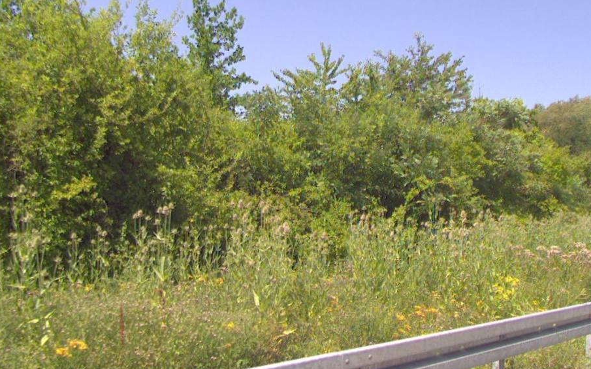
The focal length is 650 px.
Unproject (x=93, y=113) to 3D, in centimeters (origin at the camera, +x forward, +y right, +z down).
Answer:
(1266, -400, -135)

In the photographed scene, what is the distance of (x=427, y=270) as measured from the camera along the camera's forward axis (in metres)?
11.0

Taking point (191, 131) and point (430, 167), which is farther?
point (430, 167)

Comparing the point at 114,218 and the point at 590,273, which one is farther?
the point at 114,218

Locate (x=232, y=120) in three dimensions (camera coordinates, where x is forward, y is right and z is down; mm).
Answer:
(18153, -1781, -1718)

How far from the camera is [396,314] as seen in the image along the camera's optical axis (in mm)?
7417

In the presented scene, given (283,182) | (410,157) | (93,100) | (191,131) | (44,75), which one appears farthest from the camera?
(410,157)

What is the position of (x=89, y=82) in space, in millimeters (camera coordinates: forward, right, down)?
(12070, -3898, -1859)

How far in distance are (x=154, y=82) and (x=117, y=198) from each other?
2.35 metres

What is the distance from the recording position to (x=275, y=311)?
6644mm

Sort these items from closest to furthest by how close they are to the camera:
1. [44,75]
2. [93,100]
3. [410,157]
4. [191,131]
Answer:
[44,75] → [93,100] → [191,131] → [410,157]

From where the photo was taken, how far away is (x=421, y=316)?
898 cm

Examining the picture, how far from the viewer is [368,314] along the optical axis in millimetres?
6950

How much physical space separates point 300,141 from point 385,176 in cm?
262

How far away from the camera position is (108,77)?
1244 centimetres

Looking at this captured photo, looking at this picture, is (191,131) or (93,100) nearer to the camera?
(93,100)

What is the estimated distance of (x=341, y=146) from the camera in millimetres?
17032

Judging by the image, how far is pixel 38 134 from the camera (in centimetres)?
1116

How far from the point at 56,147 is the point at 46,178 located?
24.1 inches

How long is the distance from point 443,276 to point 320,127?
777 centimetres

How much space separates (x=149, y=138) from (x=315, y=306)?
8649 mm

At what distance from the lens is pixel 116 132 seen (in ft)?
40.1

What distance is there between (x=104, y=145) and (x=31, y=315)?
26.9 feet
